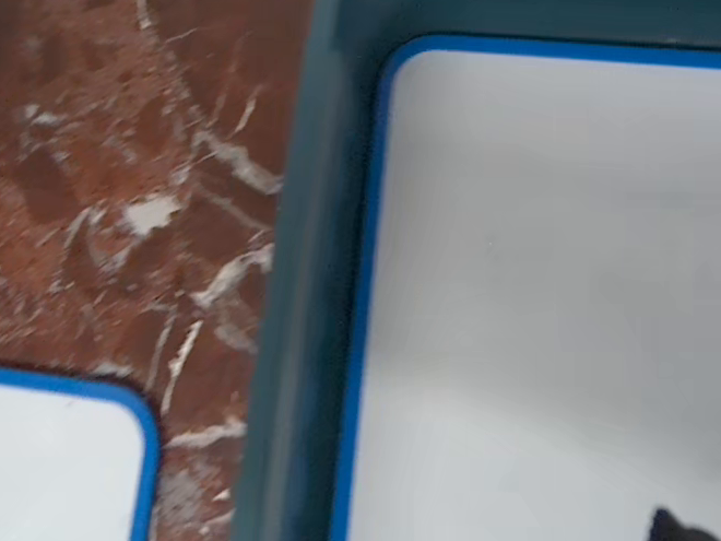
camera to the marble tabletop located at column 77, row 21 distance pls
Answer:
300 millimeters.
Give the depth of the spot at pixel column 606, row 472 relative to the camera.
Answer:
239 millimeters.
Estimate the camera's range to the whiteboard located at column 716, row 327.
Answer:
246 millimeters.
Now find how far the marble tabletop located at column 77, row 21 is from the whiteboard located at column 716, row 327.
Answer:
265 millimeters.
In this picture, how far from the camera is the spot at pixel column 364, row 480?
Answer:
246 millimeters.
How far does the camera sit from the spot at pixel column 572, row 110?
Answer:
267 millimeters.
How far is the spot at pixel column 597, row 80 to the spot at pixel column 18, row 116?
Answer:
231 millimeters.
